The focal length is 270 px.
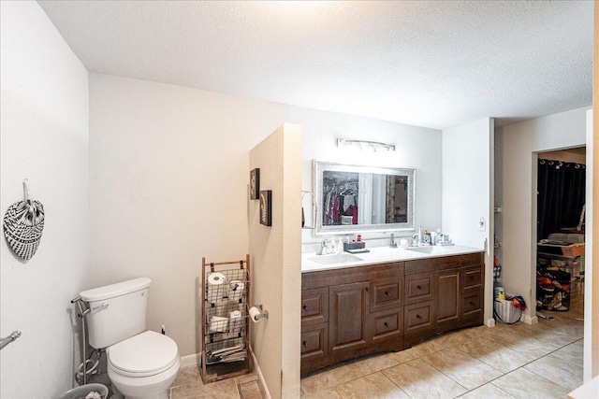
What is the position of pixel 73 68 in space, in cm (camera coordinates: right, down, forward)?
(-150, -87, 182)

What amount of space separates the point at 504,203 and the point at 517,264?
77cm

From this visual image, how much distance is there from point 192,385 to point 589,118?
3045 mm

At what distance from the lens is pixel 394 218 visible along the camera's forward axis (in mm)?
3352

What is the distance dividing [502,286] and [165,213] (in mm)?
4053

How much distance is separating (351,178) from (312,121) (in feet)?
2.52

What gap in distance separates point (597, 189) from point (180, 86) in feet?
8.93

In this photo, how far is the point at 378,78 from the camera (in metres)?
2.17

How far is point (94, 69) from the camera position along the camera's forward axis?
2.05 meters

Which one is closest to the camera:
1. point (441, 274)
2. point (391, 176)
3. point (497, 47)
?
point (497, 47)

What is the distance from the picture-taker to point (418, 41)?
1663 mm

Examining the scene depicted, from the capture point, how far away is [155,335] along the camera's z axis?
198 cm

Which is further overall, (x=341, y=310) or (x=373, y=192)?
(x=373, y=192)

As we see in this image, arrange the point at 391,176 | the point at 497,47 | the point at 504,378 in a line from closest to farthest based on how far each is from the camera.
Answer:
the point at 497,47, the point at 504,378, the point at 391,176

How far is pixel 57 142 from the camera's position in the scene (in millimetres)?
1603

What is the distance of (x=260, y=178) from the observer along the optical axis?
218 cm

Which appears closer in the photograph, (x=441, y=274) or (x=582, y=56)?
(x=582, y=56)

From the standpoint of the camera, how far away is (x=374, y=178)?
10.6ft

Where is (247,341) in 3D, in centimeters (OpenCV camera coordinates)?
(-46, 127, 245)

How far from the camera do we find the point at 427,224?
3594mm

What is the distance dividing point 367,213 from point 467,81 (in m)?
1.58

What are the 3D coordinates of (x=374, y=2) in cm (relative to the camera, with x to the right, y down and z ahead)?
(37, -96, 133)

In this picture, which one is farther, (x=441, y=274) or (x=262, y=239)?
(x=441, y=274)
